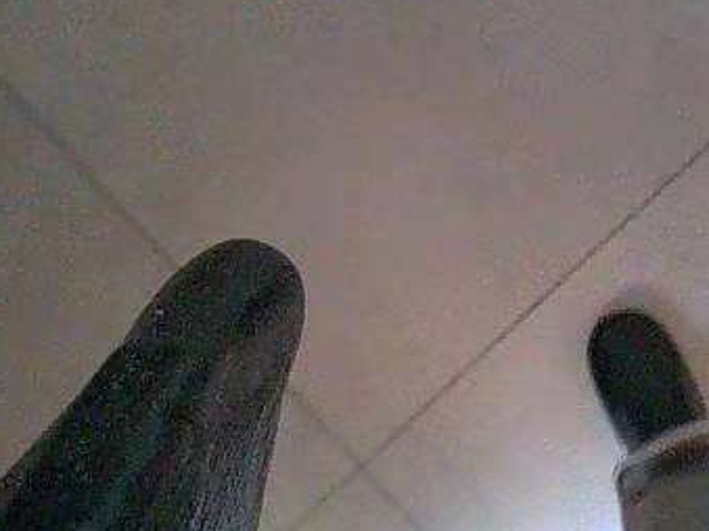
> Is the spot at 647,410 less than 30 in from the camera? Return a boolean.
true
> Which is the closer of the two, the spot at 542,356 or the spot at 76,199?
The spot at 542,356, I think.
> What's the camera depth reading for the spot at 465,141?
I'd say 25.7 in.
